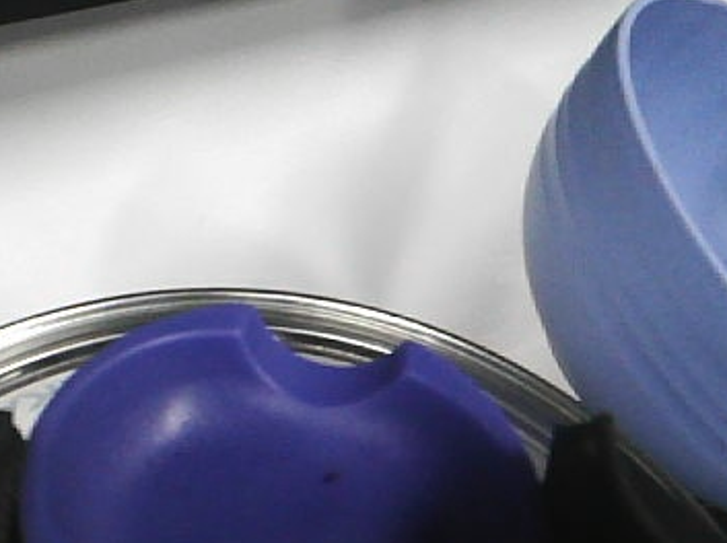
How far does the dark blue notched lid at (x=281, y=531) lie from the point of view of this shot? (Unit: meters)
0.127 m from the camera.
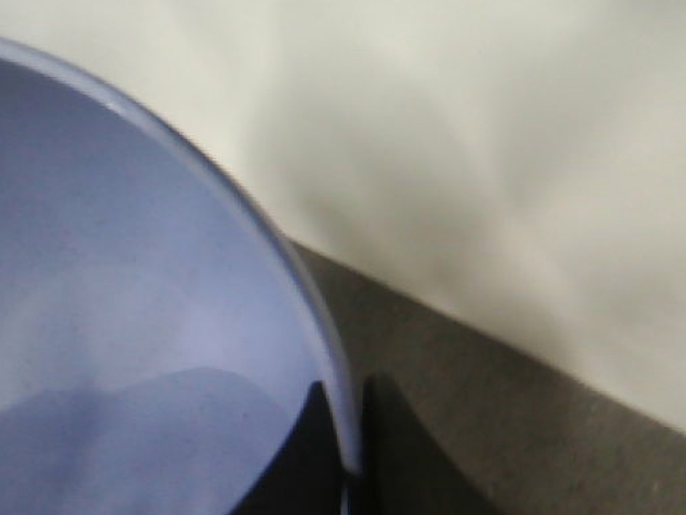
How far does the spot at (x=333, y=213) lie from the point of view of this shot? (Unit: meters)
0.446 m from the camera.
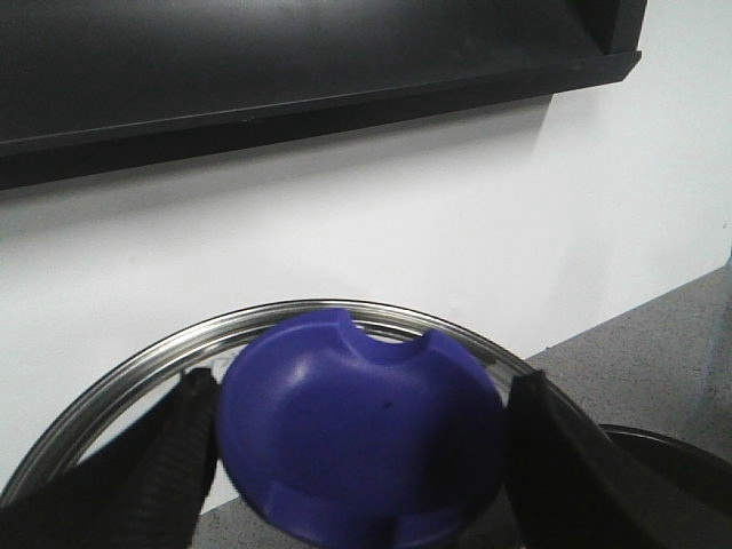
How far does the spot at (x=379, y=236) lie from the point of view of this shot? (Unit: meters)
0.456 m from the camera.
